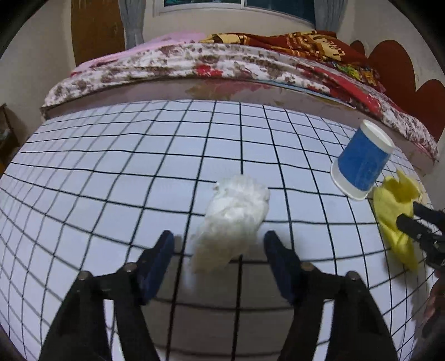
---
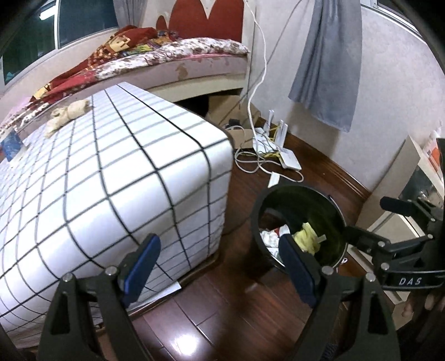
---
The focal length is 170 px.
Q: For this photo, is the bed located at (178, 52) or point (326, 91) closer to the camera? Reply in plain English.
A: Going with point (326, 91).
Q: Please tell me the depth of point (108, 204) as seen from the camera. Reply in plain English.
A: Roughly 11.4 cm from the viewpoint.
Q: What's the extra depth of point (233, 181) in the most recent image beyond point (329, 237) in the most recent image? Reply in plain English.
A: Point (233, 181) in the most recent image is farther by 36.4 cm.
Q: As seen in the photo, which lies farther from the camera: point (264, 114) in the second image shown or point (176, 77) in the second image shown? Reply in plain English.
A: Farther: point (264, 114) in the second image shown
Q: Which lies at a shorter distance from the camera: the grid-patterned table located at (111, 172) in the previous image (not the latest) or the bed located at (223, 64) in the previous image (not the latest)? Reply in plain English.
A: The grid-patterned table is nearer the lens.
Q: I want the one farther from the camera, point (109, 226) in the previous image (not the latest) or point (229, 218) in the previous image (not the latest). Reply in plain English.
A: point (109, 226) in the previous image (not the latest)
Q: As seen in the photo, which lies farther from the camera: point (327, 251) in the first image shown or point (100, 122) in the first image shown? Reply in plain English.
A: Point (100, 122) in the first image shown is the more distant one.
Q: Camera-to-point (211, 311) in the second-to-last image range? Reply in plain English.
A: It's 9.7 cm away.
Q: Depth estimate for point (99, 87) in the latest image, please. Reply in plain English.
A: 41.9 cm, roughly.
